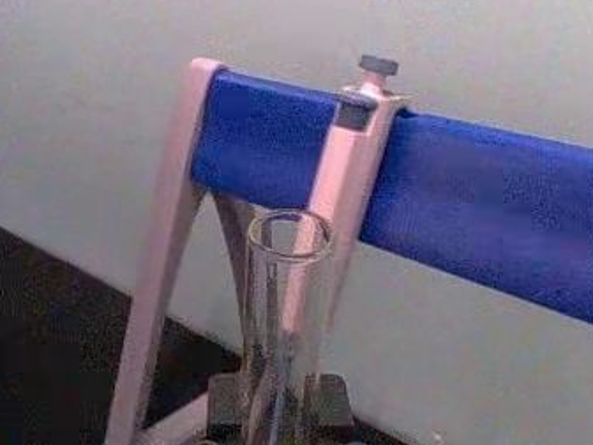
Estimate the distance between the camera and the surface at (187, 4).
Approximately 54.8 cm.
Estimate the distance between the camera and the surface at (156, 96).
Approximately 60.2 cm.
Estimate the distance between the camera and the surface at (173, 437).
Approximately 49.2 cm.
Estimate the distance between the camera and the surface at (36, 166).
Approximately 74.8 cm.
Estimate the distance between the camera and the surface at (283, 412).
Approximately 14.1 cm.
Estimate the distance between the camera and the surface at (13, 113).
Approximately 74.6 cm.
Say the depth of the surface at (76, 421).
Approximately 51.6 cm.
Please determine how far apart the surface at (283, 412) and the surface at (76, 421) are.
Approximately 42.2 cm.
